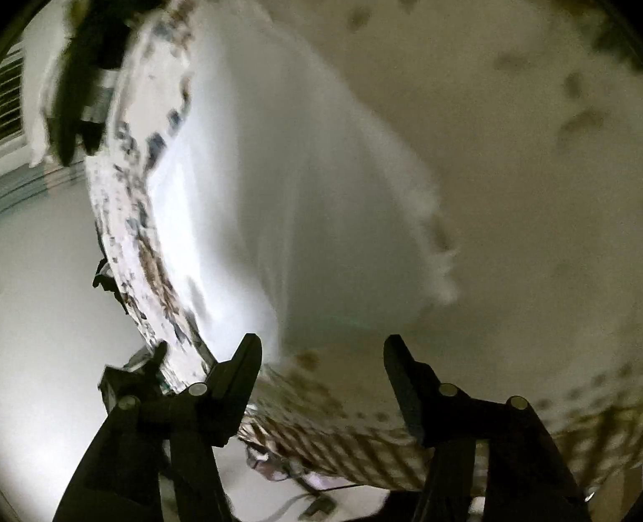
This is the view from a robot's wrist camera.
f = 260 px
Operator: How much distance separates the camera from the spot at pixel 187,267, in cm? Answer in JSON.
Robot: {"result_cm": 29.2}
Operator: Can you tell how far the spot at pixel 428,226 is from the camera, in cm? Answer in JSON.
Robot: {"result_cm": 11.8}
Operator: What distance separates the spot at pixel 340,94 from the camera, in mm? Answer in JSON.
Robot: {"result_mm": 119}
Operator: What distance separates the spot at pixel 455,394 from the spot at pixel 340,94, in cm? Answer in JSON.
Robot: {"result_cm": 14.7}
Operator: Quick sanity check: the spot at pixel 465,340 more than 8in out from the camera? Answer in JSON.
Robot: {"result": false}
